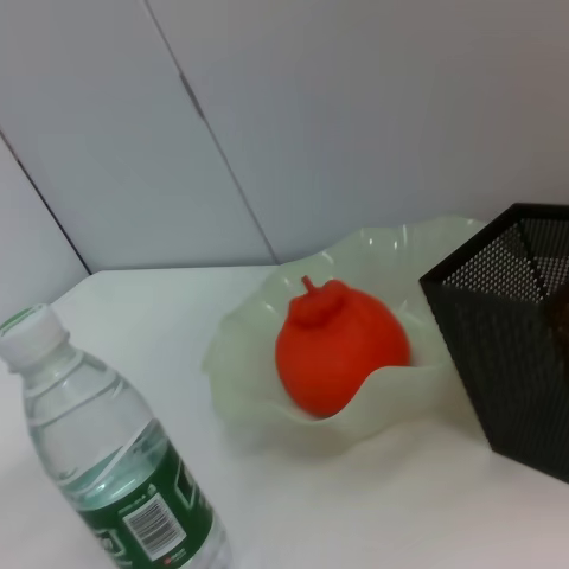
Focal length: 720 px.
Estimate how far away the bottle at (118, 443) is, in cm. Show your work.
Real size ~ 5.9 cm
Opposite edges: (57, 487), (156, 417)
Size in the image = sqrt((156 - 57)**2 + (487 - 417)**2) = 121 px
Distance from the camera = focal length * real size / size in the image = 720 * 5.9 / 121 = 35.1 cm
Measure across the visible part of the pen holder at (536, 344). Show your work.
Real size ~ 12.9 cm
Opposite edges: (513, 205), (513, 459)
Size in the image = 459 - 205 = 254 px
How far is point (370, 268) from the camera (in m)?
0.558
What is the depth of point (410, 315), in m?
0.530
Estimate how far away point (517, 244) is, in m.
0.369
